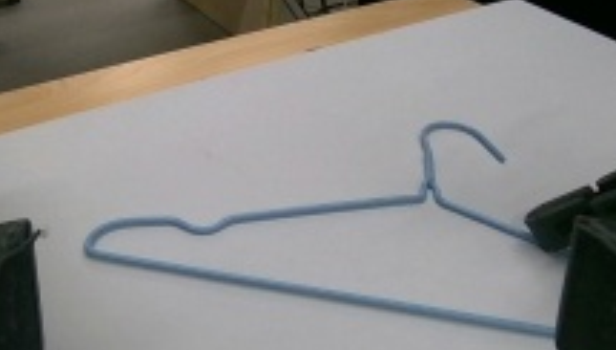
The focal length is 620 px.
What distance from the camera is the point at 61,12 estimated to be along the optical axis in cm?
198.2

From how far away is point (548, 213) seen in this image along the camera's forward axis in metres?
0.374

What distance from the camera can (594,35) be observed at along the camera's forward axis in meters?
0.658

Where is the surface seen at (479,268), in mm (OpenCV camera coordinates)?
(98, 54, 370)

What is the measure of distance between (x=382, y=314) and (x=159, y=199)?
157 mm

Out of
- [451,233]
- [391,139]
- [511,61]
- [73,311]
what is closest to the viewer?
[73,311]

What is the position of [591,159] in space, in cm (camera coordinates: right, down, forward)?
(20.2, -1.0, 47.6)

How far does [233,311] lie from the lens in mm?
322

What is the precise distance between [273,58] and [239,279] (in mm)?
307

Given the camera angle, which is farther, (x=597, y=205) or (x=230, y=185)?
(x=230, y=185)

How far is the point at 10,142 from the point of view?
1.384 feet

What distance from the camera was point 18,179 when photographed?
0.391 m

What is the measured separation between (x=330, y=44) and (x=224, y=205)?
291mm

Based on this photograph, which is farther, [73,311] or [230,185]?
[230,185]

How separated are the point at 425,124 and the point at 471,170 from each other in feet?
0.201

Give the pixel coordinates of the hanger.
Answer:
(316, 207)

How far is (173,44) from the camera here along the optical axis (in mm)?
1878

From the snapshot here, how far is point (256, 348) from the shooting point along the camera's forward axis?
0.305 meters
